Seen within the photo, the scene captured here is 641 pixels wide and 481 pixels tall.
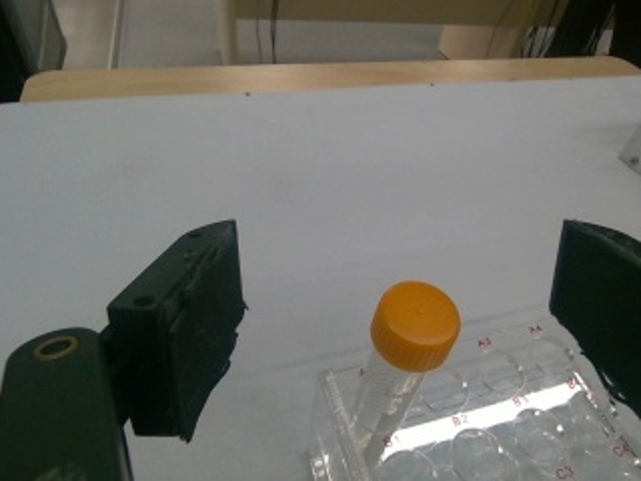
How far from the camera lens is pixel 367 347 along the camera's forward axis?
0.761 feet

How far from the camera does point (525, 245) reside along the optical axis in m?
0.297

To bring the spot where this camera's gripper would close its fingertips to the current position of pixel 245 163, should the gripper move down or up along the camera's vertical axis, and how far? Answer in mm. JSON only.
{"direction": "up", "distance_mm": 65}

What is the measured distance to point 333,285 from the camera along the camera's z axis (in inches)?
10.21

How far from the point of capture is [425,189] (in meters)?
0.333

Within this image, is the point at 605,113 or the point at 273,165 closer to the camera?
the point at 273,165

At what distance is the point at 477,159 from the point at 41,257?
32.7cm

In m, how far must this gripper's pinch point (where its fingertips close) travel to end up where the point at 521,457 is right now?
0.079

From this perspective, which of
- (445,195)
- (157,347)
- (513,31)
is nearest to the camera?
(157,347)

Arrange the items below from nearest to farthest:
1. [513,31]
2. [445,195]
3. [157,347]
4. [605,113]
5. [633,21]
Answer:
[157,347] < [445,195] < [605,113] < [633,21] < [513,31]

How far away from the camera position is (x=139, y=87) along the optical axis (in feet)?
1.431

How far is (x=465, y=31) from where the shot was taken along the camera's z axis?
2034 mm

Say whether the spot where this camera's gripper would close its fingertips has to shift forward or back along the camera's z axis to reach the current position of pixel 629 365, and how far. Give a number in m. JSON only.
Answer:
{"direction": "back", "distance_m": 0.034}

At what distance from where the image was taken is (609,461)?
0.132 meters

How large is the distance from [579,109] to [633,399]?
480mm

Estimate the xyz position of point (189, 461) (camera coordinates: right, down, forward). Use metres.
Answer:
(-0.055, 0.094, 0.187)

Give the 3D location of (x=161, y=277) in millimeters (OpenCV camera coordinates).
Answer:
(-26, 6, 74)

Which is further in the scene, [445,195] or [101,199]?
[445,195]

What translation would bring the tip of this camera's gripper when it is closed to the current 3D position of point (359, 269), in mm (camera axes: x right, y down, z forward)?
(6, 12, 159)

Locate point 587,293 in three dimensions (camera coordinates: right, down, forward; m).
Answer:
(0.057, 0.011, 0.088)

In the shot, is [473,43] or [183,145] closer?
[183,145]

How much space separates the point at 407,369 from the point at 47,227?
0.254m

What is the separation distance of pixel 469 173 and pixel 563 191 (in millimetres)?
81

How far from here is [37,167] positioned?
311 millimetres

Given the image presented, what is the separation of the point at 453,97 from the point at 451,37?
2.010m

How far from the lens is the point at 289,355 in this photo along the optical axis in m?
0.225

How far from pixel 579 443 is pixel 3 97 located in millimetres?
1489
